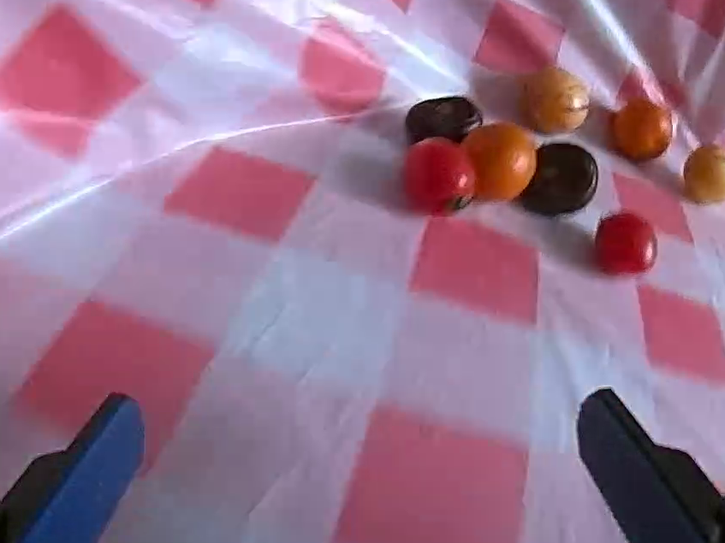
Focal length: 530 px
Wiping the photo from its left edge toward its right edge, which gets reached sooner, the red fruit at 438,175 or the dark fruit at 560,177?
The red fruit.
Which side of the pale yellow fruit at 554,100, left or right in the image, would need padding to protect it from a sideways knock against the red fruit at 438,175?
Left.
